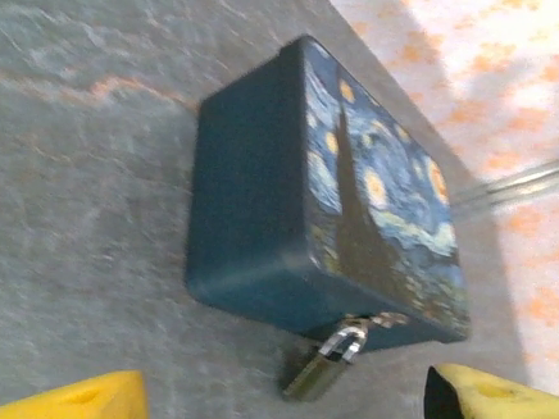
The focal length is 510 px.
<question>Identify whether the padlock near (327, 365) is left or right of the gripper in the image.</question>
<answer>Right</answer>
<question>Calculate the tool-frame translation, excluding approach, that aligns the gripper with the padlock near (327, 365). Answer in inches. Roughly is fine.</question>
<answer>1 inch to the right, then 5 inches down</answer>
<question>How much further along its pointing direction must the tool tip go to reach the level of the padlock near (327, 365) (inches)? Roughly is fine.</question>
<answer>5 inches</answer>
